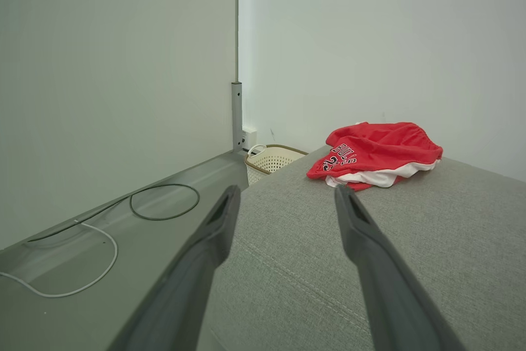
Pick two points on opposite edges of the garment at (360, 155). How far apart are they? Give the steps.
Real size: about 21.3 cm
Edges: (316, 161), (440, 147)
Apparent size = sqrt((440 - 316)^2 + (161 - 147)^2) = 125 px
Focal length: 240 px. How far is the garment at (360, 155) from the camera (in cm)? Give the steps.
Distance = focal length * real size / apparent size = 240 * 21.3 / 125 = 40.9 cm
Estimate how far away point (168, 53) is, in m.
0.70
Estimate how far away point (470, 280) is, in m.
0.23
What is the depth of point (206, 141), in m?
0.92
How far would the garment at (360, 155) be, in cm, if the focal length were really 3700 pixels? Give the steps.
Distance = focal length * real size / apparent size = 3700 * 21.3 / 125 = 630.5 cm
